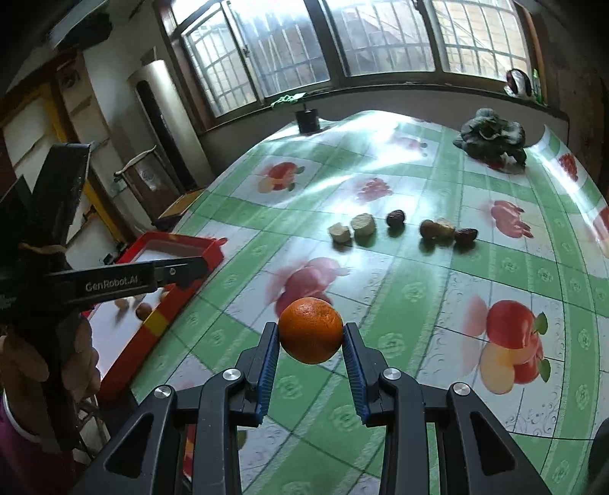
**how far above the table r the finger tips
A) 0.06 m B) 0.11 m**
A

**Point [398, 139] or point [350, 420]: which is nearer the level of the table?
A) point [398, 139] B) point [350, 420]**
B

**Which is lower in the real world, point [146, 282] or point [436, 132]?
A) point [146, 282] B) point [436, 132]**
B

